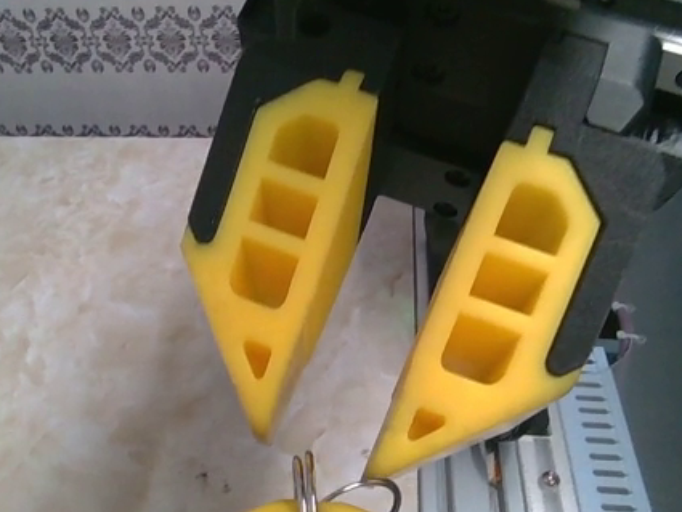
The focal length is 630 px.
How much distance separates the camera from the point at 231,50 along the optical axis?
67.1 centimetres

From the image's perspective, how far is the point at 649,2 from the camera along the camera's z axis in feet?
0.387

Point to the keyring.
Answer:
[307, 490]

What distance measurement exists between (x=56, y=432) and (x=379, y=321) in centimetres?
23.4

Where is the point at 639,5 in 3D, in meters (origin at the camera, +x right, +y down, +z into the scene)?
(0.053, -0.044, 0.119)

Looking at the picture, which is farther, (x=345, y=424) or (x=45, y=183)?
(x=45, y=183)

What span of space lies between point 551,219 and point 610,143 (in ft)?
0.050

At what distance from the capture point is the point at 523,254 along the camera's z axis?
107 millimetres

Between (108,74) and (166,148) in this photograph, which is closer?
(166,148)

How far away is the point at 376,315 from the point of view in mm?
468

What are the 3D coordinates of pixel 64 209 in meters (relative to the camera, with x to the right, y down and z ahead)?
(-0.254, -0.043, 0.571)

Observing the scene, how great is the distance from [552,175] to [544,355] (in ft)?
0.098

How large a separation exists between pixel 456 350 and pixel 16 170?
2.046ft

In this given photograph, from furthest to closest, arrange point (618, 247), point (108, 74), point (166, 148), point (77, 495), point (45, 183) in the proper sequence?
point (108, 74), point (166, 148), point (45, 183), point (77, 495), point (618, 247)

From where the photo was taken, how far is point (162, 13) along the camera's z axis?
0.650m

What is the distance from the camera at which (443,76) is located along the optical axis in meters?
0.131

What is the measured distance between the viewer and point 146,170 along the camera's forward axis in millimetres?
616

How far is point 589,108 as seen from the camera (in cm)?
11.0
